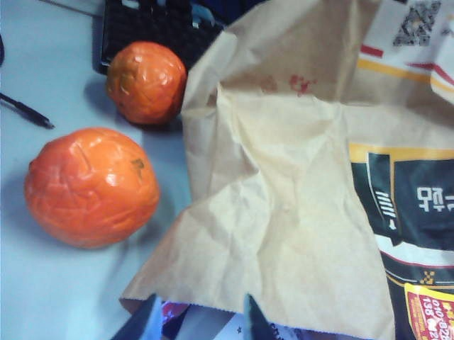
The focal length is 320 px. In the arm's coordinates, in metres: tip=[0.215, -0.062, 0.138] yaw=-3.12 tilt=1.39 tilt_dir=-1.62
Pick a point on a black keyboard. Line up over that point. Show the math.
Black keyboard: pixel (142, 25)
Spot straight below the gripper: below the image
Error right in the image ~ -0.087 m
Error up in the image ~ 0.363 m
Image right, in the arm's axes = (cos(yaw), sin(yaw)) = (cos(-3.12), sin(-3.12)) = (-1.000, -0.022)
Image up, in the arm's axes = (-sin(yaw), cos(yaw)) = (0.022, -1.000)
Move = error right * image right + error up * image up = -0.087 * (-1.000, -0.022) + 0.363 * (0.022, -1.000) = (0.095, -0.361) m
New position = tip + move = (0.215, -0.062) + (0.095, -0.361) = (0.310, -0.423) m
Length of the move = sqrt(0.095**2 + (-0.361)**2) = 0.373 m
Lined up to begin with (within 0.02 m)? 0.373 >= 0.02, so no
